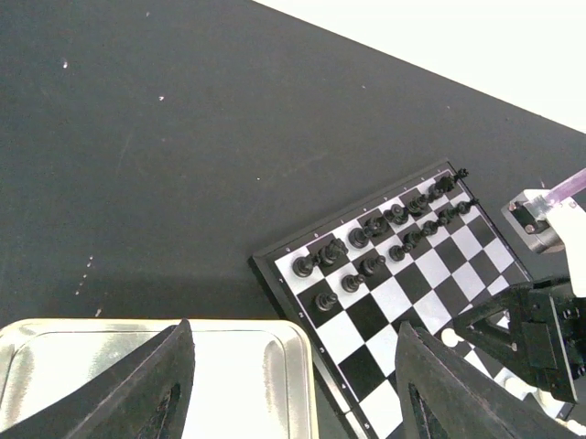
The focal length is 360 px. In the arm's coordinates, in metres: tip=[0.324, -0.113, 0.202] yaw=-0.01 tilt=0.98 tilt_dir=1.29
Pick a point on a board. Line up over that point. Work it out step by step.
Board: pixel (462, 264)
Where the gripper would land: (198, 383)
Error right in the image: about 0.251 m
Error up in the image: about 0.119 m
Image right, in the arm's axes = (cos(yaw), sin(yaw)) = (cos(-0.01), sin(-0.01)) = (1.000, -0.010)
Image up, in the arm's axes = (-sin(yaw), cos(yaw)) = (0.010, 1.000)
Move = error right * image right + error up * image up = 0.251 * (1.000, -0.010) + 0.119 * (0.010, 1.000) = (0.252, 0.116) m
New position = tip + move = (0.324, -0.113) + (0.252, 0.116) = (0.576, 0.003) m
Distance to move = sqrt(0.252^2 + 0.116^2) = 0.277 m
Already lined up (within 0.02 m)? 0.277 >= 0.02, so no
